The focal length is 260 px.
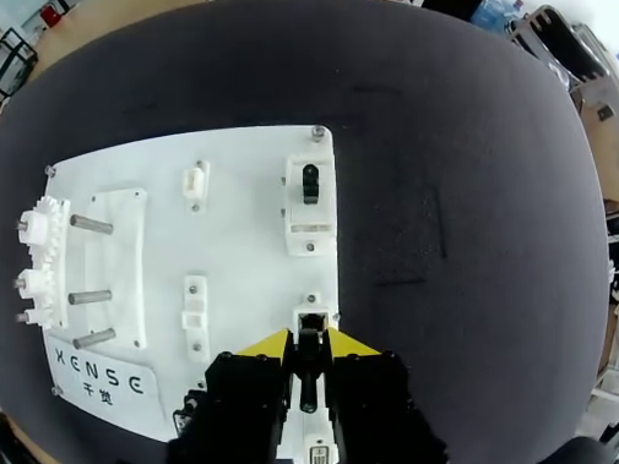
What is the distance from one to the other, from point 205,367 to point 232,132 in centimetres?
16.9

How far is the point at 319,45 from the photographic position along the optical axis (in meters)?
0.201

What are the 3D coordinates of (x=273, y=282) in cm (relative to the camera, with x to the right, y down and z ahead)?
(-2.3, 3.2, 16.2)

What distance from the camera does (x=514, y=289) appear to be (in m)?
0.176

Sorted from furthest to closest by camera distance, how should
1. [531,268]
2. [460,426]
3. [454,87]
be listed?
[454,87] → [531,268] → [460,426]

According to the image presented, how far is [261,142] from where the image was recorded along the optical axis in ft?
0.575

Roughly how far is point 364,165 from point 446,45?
20.8 cm

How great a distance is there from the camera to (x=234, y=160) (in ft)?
0.566

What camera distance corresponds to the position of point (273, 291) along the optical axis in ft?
0.529

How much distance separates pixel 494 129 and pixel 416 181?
12.5 centimetres

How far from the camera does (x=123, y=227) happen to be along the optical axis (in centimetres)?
15.7

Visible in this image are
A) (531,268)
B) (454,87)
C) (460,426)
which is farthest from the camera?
(454,87)

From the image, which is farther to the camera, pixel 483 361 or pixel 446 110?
pixel 446 110

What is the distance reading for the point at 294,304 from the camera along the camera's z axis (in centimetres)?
16.1

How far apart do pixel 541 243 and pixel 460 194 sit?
11.8 cm

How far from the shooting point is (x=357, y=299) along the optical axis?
171 mm

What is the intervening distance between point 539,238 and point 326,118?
23.8 cm

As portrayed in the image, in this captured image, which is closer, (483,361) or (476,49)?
(483,361)

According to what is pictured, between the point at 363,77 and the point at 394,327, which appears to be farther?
the point at 363,77

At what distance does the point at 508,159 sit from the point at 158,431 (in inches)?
15.92

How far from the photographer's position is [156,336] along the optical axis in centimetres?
15.3

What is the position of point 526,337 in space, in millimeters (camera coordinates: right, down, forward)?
(211, 102, 170)

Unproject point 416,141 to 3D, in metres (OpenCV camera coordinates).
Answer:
(0.086, -0.075, 0.190)
